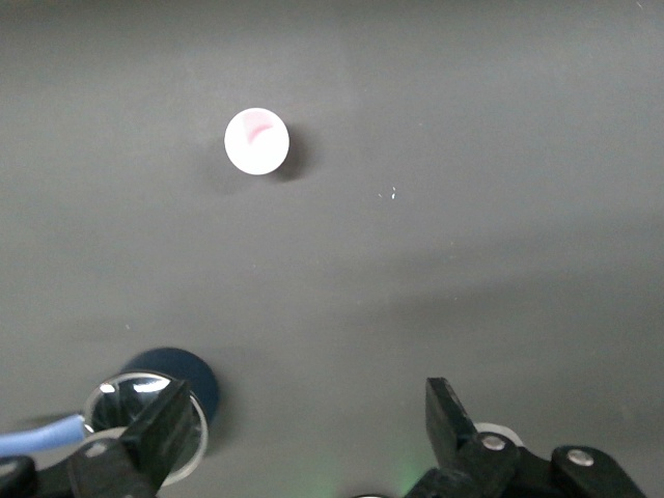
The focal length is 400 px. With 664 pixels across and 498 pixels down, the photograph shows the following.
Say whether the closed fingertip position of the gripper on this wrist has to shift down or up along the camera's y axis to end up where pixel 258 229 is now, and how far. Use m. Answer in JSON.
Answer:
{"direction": "up", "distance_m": 0.097}

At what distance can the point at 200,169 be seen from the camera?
567 mm

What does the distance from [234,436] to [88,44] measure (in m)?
0.617

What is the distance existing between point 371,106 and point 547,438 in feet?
1.998

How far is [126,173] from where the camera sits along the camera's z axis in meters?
0.566

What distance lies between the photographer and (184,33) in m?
0.526

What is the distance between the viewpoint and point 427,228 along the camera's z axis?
1.932ft

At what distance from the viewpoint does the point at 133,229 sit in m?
0.584

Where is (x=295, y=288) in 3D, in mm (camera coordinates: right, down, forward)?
(-61, 54, 607)

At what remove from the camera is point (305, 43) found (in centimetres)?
53.1

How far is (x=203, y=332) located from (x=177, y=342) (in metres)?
0.045

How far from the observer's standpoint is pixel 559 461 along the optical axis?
96 millimetres

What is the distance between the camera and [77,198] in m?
0.573

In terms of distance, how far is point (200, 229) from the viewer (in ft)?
1.921

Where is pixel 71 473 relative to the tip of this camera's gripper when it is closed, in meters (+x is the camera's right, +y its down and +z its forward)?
(-0.054, -0.009, -0.067)

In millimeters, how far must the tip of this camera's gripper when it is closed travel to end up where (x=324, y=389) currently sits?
506

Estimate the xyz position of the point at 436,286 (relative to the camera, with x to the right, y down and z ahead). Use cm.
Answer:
(15.3, 5.1, 60.9)

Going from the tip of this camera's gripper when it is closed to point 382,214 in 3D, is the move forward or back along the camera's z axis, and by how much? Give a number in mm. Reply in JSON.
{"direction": "forward", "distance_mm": 419}

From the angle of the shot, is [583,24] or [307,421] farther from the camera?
[307,421]

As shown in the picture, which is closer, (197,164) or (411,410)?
(197,164)

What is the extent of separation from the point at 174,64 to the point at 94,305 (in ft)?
1.223

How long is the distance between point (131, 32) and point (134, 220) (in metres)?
0.251

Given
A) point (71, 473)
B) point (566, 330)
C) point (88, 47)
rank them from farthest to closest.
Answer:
point (566, 330) → point (88, 47) → point (71, 473)

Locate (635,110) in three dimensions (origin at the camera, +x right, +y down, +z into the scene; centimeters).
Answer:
(41.7, -19.9, 55.4)

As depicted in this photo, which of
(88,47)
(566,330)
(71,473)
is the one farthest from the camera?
(566,330)

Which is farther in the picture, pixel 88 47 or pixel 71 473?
pixel 88 47

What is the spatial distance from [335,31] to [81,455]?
551 mm
